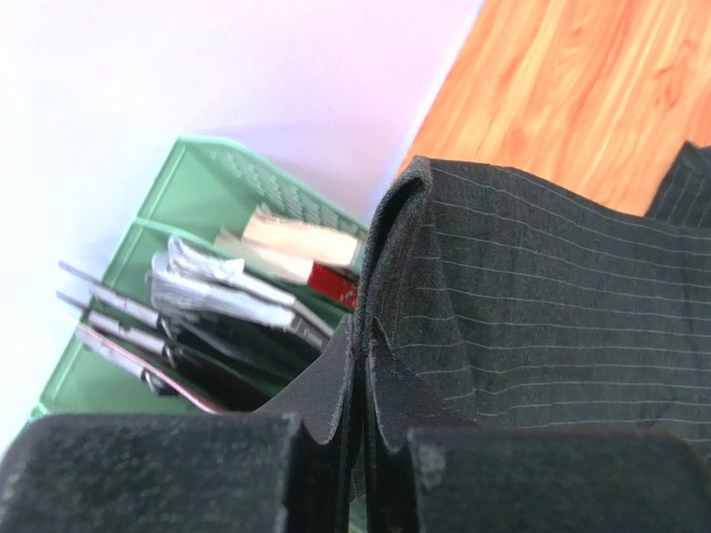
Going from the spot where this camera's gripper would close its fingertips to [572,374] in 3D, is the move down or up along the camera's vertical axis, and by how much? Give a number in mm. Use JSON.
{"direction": "down", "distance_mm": 47}

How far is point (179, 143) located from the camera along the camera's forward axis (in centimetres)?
42.5

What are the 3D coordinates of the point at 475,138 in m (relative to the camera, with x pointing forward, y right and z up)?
(0.602, 0.150, 0.161)

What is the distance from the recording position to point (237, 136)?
0.47 metres

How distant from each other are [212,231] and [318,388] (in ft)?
1.32

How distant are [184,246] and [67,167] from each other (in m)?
0.11

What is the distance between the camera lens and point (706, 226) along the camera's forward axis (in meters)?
0.41

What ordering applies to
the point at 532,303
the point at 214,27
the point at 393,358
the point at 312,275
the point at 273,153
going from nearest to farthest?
the point at 393,358 → the point at 532,303 → the point at 312,275 → the point at 214,27 → the point at 273,153

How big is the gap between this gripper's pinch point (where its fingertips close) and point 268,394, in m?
0.13

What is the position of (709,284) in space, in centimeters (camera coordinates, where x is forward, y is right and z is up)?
(35.5, 26.8, -1.4)

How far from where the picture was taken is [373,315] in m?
0.13

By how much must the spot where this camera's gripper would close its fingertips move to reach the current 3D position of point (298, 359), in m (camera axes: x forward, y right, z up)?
(0.157, -0.038, -0.039)

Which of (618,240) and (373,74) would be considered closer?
(618,240)

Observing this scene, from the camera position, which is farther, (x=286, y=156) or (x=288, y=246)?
(x=286, y=156)

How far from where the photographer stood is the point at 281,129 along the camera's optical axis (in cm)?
50.6

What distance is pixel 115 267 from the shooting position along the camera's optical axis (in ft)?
1.33

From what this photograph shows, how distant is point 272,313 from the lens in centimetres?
29.7

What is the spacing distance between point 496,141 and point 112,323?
46.4 centimetres

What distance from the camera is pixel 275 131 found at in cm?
50.1

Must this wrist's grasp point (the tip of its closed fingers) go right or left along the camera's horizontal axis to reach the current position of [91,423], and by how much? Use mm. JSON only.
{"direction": "left", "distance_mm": 21}

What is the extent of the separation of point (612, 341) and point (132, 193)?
392mm

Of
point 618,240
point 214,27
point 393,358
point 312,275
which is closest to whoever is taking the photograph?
point 393,358

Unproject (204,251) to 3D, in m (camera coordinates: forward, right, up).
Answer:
(0.368, -0.115, 0.011)

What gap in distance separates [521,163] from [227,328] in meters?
0.40

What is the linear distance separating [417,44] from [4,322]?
54.2 cm

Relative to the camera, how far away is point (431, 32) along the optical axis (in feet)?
2.08
